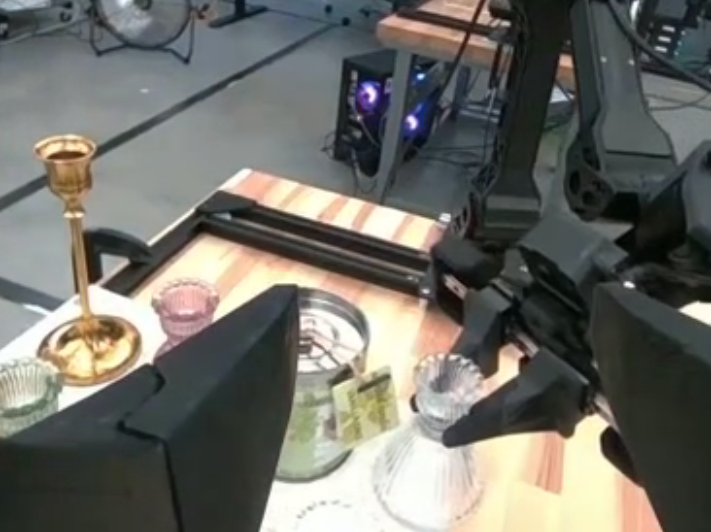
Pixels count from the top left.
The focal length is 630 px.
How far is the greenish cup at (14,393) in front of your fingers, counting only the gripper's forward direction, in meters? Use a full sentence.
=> The axial distance from the jaws to the greenish cup at (14,393) is 0.158 m.
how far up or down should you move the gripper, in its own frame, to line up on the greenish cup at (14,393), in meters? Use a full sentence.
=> The up/down move of the end effector in its own frame that lines it up with the greenish cup at (14,393) is 0.133 m down.
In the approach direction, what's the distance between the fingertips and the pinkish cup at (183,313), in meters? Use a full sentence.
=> Depth-wise, along the approach, the pinkish cup at (183,313) lies in front of the fingers by 0.233 m.
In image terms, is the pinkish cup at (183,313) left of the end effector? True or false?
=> True
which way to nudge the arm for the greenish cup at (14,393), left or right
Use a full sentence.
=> Aligning the TCP with the greenish cup at (14,393) requires a shift to the left.
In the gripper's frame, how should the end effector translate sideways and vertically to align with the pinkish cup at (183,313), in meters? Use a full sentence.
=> To center the pinkish cup at (183,313) on the tool axis, the gripper moves 0.135 m left and 0.131 m down.
